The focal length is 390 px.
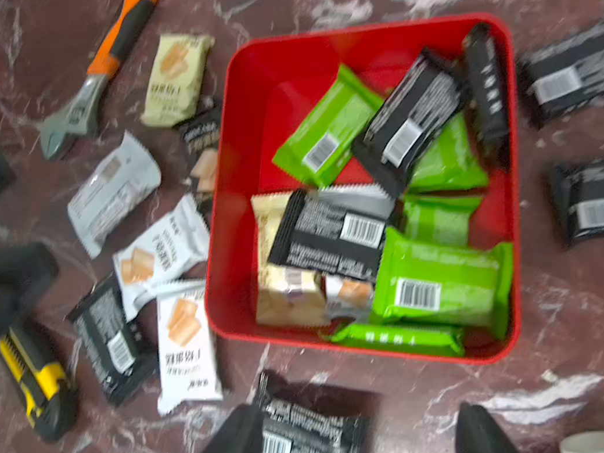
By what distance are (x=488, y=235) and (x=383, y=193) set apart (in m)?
0.075

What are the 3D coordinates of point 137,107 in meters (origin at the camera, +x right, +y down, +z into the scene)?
(-0.148, -0.104, 0.380)

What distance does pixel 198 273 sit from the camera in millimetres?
334

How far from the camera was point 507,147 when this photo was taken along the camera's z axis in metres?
0.210

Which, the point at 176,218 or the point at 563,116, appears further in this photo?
the point at 176,218

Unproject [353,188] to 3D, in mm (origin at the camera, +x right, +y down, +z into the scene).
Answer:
(39, -26, 279)

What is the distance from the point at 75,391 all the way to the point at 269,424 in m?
0.188

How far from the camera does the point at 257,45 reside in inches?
10.71

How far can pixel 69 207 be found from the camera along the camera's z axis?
38.3cm

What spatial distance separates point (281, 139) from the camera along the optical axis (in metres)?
0.316

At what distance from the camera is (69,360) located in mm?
373

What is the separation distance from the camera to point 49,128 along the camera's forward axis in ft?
1.312

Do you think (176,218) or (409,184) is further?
(176,218)

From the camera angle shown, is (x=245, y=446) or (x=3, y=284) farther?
(x=3, y=284)

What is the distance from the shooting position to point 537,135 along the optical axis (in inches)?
9.58

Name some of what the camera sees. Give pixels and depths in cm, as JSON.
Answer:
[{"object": "yellow-black utility knife", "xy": [35, 370], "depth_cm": 36.1}, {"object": "red storage box", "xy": [266, 86], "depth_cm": 31.6}, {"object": "black packet", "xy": [315, 443], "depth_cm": 25.9}]

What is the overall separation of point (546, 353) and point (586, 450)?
50 millimetres

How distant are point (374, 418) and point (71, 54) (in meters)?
0.426
